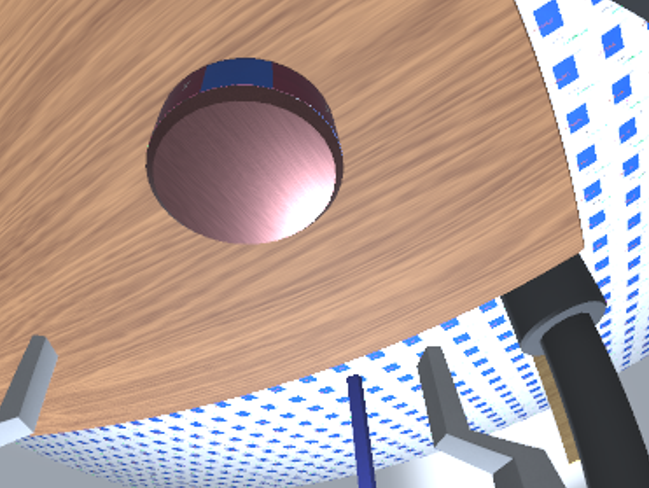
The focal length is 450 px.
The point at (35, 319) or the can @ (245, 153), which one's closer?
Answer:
can @ (245, 153)
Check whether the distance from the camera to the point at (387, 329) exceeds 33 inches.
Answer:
no
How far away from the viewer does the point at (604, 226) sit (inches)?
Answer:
67.6
